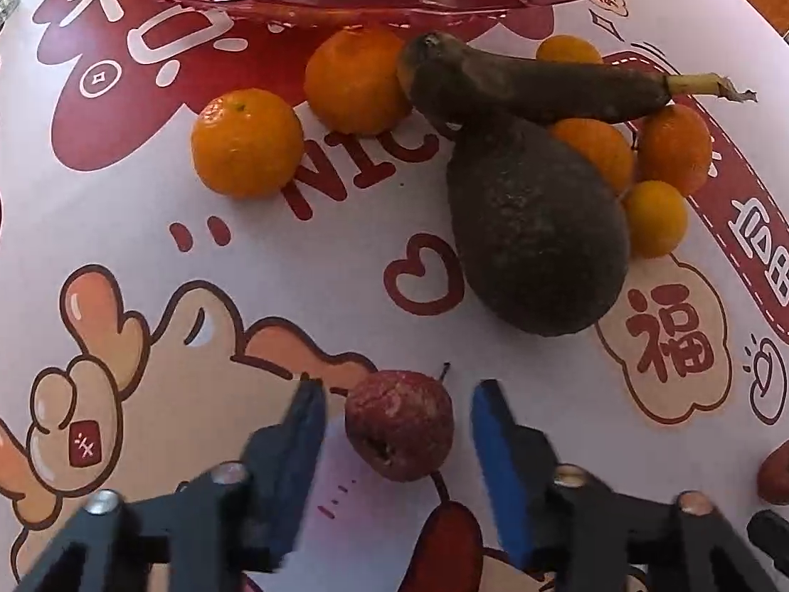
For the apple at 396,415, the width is 3.0 centimeters.
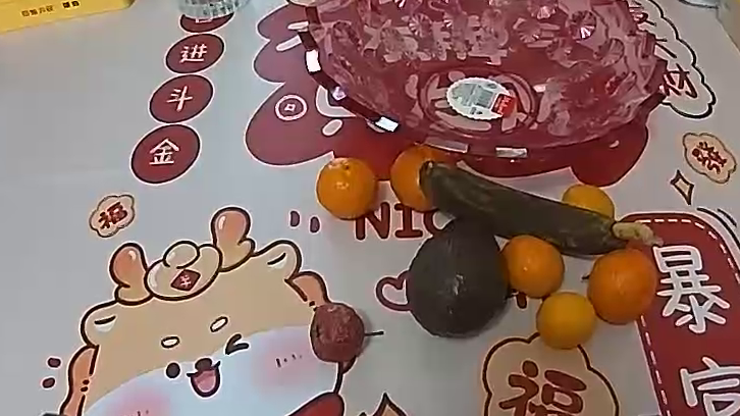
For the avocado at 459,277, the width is 5.7 centimeters.
